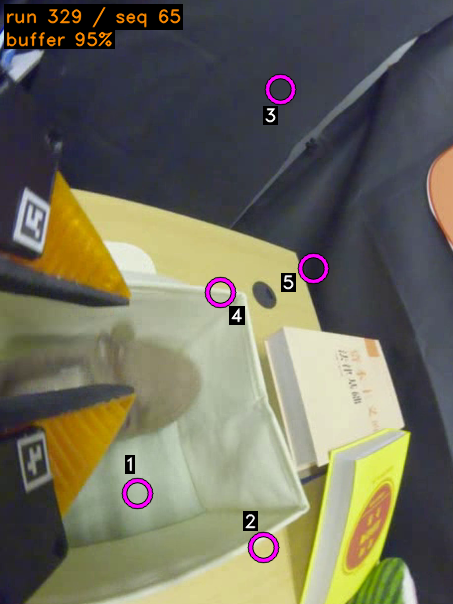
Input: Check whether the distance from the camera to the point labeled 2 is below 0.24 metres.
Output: no
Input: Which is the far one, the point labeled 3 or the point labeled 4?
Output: the point labeled 3
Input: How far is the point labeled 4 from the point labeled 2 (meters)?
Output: 0.332 metres
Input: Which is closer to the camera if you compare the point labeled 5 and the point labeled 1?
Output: the point labeled 1
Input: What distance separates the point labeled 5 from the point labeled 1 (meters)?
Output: 0.635 metres
